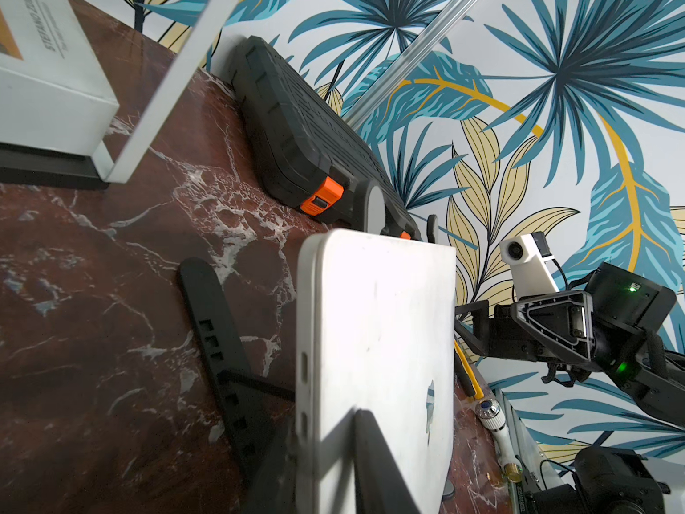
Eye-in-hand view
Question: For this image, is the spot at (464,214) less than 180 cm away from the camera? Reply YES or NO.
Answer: YES

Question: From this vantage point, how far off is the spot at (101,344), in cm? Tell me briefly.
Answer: 14.2 cm from the camera.

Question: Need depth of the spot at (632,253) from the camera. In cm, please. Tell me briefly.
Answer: The camera is 62.5 cm from the spot at (632,253).

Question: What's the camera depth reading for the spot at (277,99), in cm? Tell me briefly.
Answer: Roughly 36.5 cm from the viewpoint.

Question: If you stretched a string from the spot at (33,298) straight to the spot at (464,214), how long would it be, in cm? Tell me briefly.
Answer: About 76.0 cm apart.

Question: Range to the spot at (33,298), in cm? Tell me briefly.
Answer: Looks like 13.0 cm.

